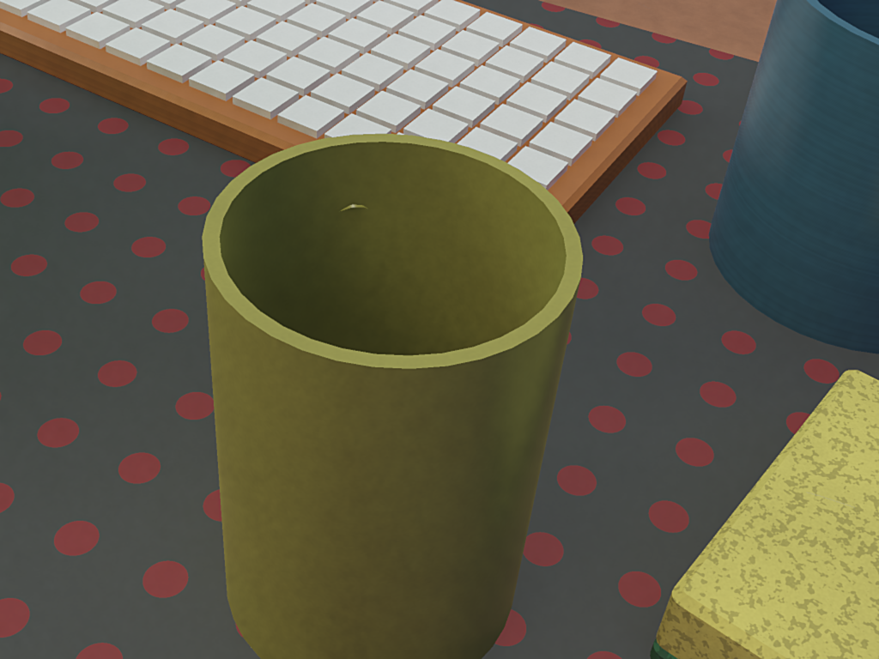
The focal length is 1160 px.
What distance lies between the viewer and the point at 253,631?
0.25 meters

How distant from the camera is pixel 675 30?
2.41 metres

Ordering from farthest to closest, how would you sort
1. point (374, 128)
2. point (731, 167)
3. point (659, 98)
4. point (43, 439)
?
point (659, 98) > point (374, 128) > point (731, 167) > point (43, 439)

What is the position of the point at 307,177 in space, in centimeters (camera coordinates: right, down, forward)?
(-2.6, -3.0, 23.1)

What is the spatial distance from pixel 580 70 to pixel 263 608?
0.852 feet

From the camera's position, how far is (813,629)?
9.53 inches

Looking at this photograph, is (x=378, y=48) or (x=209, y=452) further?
(x=378, y=48)

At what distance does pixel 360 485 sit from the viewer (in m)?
0.20

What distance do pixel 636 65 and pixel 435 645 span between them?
10.42 inches

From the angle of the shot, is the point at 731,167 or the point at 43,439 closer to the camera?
the point at 43,439

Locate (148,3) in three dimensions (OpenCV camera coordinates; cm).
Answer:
(-11.0, -12.4, 44.1)

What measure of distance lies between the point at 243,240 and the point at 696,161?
0.24 metres

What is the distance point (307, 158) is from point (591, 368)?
0.14 meters

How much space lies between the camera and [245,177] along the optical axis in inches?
8.64

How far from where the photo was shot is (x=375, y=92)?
412 mm

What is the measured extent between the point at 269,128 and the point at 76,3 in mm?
110

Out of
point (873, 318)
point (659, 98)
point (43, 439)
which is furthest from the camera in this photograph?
point (659, 98)

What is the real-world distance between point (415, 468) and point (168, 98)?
0.24m

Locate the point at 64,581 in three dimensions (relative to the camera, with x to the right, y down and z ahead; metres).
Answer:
(-0.086, 0.058, 0.267)

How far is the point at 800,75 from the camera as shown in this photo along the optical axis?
318mm

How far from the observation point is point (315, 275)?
0.819ft

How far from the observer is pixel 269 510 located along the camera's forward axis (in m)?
0.22
